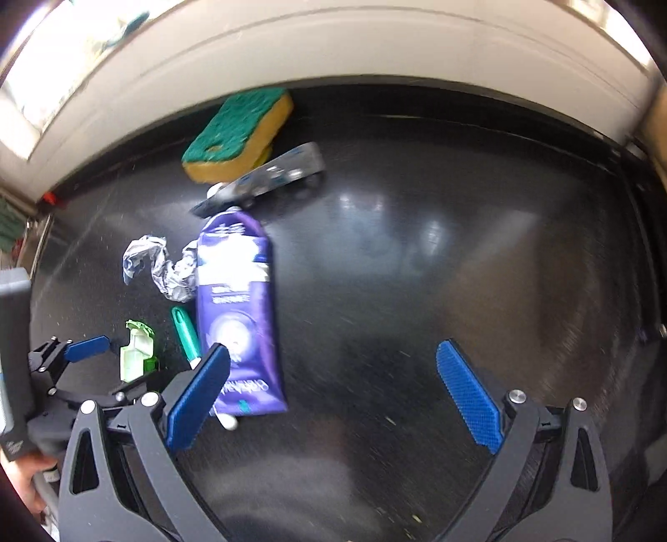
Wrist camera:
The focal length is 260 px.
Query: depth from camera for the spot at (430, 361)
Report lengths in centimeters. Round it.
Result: approx. 19 cm
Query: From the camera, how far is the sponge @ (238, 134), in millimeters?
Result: approx. 221 mm
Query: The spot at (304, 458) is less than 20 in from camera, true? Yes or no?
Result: yes
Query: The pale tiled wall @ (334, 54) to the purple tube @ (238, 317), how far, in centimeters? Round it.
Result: approx. 30 cm
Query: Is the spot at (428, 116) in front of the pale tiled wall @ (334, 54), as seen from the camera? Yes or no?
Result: no
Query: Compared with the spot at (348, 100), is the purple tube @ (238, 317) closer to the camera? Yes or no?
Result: yes
